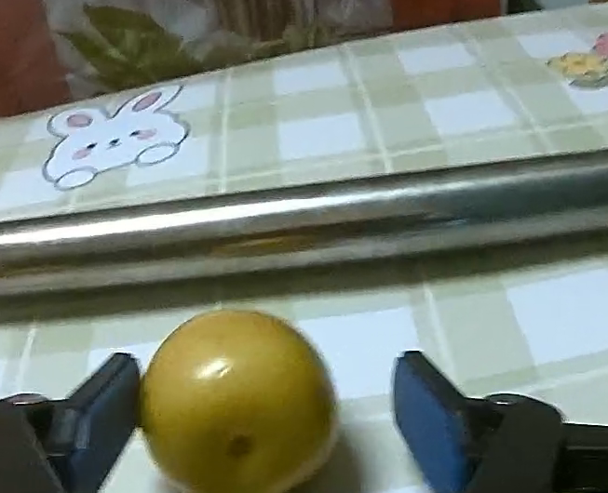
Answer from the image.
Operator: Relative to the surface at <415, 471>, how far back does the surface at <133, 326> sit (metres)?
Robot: around 0.053 m
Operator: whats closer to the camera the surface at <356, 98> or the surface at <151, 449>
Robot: the surface at <151, 449>
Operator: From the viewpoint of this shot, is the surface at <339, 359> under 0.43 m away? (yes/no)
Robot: yes
